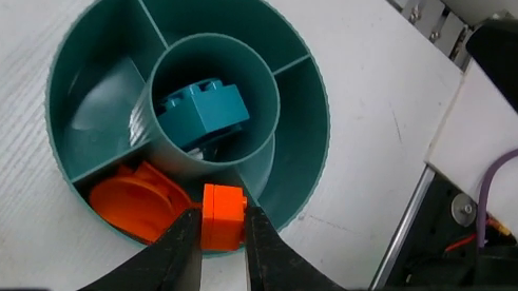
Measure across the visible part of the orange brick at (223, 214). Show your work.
Actual span ≈ 2.2 cm
Edge pixels: (220, 251), (226, 186)
Span in the image = sqrt((226 - 220)^2 + (251 - 186)^2) = 65 px
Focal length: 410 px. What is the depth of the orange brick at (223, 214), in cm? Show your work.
Distance = focal length * actual span / span in the image = 410 * 2.2 / 65 = 13.9 cm
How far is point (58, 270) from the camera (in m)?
0.264
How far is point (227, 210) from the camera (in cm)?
13.1
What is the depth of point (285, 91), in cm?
26.3
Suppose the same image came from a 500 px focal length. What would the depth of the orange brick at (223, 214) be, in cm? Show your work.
Distance = focal length * actual span / span in the image = 500 * 2.2 / 65 = 16.9 cm
